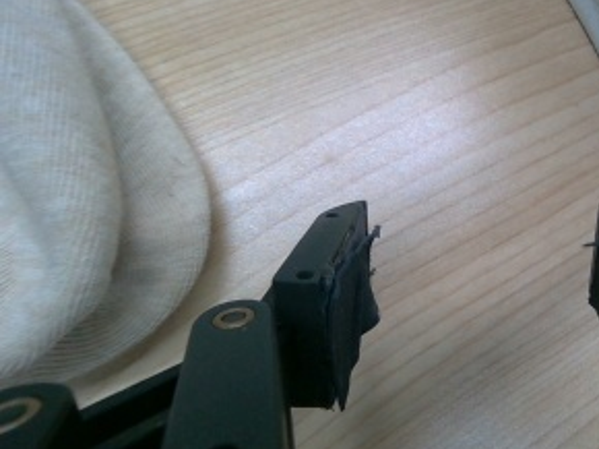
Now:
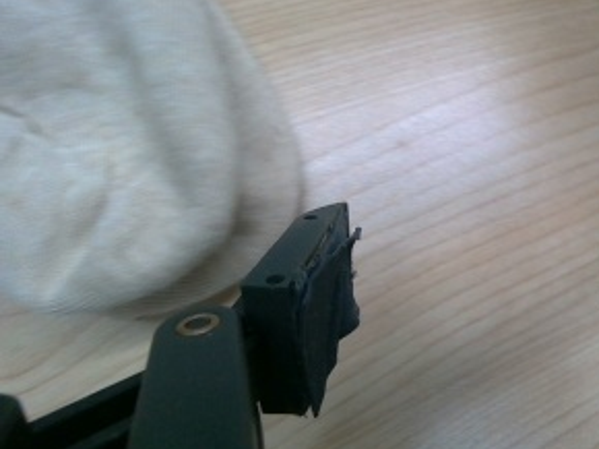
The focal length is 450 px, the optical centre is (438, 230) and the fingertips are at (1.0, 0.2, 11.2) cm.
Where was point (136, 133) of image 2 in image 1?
out of view
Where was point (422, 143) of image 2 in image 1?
[353, 156]
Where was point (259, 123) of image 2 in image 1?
[157, 154]
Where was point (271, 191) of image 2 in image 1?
[173, 231]
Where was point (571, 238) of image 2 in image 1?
[531, 244]
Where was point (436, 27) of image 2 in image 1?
[359, 26]
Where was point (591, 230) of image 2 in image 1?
[553, 232]
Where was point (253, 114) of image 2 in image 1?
[149, 145]
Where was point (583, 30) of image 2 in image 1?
[524, 12]
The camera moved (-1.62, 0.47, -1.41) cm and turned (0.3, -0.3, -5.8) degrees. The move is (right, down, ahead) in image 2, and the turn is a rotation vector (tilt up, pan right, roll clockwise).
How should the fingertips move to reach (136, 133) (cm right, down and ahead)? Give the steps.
Same point in image 1: out of view, so can't triangulate
Depth ≈ 10.4 cm
Right of the camera = (x − centre x) × depth ÷ focal length = (136 − 438) × 10.4 ÷ 450 = -7.0 cm
Down from the camera = (y − centre y) × depth ÷ focal length = (133 − 230) × 10.4 ÷ 450 = -2.2 cm
From the fingertips = (right, down, depth) − fingertips = (-7.0, -2.2, 10.4) − (1.0, 0.2, 11.2) = (-8.0, -2.4, -0.8) cm
Between the fingers? no
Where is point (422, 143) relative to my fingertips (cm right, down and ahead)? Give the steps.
Same point in image 1: (353, 156)
Lens distortion: small
With the camera's turn undone = (353, 156) rotated by (-0.3, 0.3, 5.8) degrees = (363, 150)
Parallax in x = 363 − 422 = -59 px
Pixels from centre = 363 − 438 = -75 px
Depth = (focal length × move right − pixels from centre × move ahead) ÷ parallax = (450 × (-1.62) − (-75) × (-1.41)) ÷ (-59) = (-729 − 105.75) ÷ (-59) = -834.75 ÷ (-59) = 14.1 cm
Right of the camera = (x − centre x) × depth ÷ focal length = (422 − 438) × 14.1 ÷ 450 = -0.5 cm
Down from the camera = (y − centre y) × depth ÷ focal length = (143 − 230) × 14.1 ÷ 450 = -2.7 cm
From the fingertips = (right, down, depth) − fingertips = (-0.5, -2.7, 14.1) − (1.0, 0.2, 11.2) = (-1.5, -2.9, 2.9) cm
Between the fingers? no
